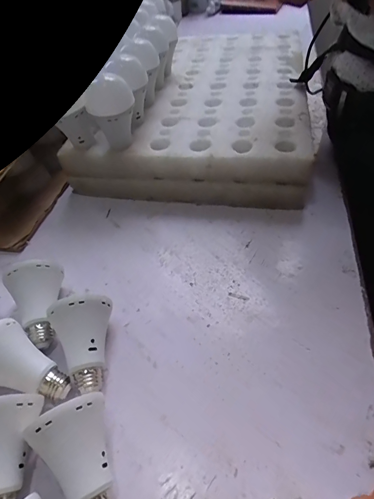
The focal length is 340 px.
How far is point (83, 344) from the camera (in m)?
0.303
